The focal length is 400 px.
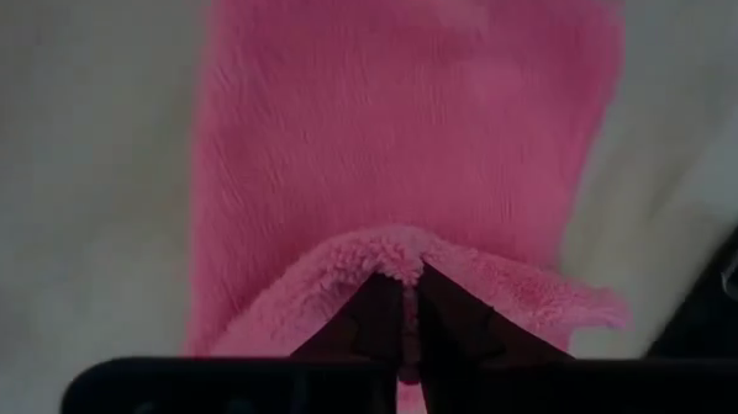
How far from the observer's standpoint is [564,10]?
15.9 cm

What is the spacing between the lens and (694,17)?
182 millimetres

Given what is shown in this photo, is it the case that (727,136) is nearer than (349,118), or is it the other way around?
(349,118)

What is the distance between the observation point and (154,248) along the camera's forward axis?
0.447ft

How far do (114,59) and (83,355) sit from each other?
0.328 feet

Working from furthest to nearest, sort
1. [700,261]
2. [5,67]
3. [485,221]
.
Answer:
[700,261] → [485,221] → [5,67]

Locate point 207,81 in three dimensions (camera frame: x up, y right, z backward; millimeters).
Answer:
(40, -52, -129)

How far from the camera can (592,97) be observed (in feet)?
0.57

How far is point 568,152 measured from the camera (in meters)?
0.18

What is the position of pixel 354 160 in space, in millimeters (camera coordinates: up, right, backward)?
(17, -5, -147)

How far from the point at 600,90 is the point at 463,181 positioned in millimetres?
76

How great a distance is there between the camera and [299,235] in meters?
0.14

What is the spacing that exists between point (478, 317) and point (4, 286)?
0.15 metres

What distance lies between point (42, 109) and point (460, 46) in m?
0.14

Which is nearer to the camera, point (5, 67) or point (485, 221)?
point (5, 67)

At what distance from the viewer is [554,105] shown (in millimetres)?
168

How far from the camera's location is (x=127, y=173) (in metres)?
0.13

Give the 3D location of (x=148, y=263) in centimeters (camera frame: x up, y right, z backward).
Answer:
(-1.9, -7.6, -13.7)

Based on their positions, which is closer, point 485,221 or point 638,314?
point 485,221

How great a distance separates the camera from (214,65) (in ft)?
0.42

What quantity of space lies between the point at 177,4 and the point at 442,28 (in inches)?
3.49

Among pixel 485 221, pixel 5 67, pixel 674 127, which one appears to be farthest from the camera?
pixel 674 127
